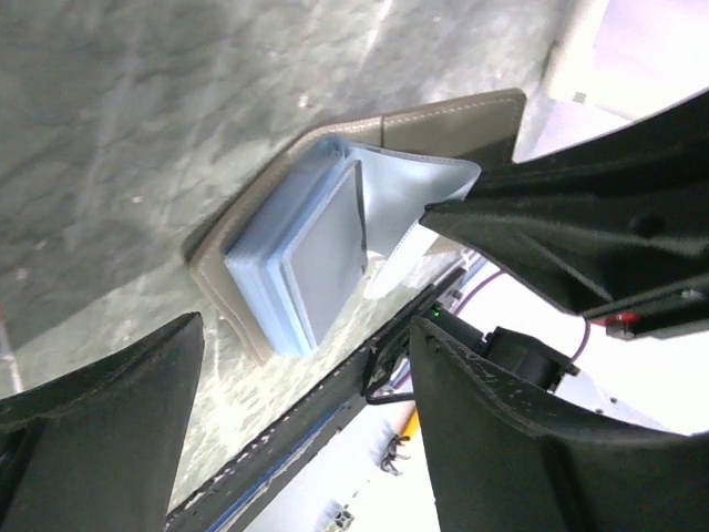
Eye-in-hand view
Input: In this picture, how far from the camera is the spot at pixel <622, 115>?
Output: 43.1 cm
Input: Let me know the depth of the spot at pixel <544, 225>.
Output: 17.6 cm
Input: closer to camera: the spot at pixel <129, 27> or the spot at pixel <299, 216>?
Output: The spot at pixel <129, 27>
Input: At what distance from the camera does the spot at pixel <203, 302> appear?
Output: 18.9 cm
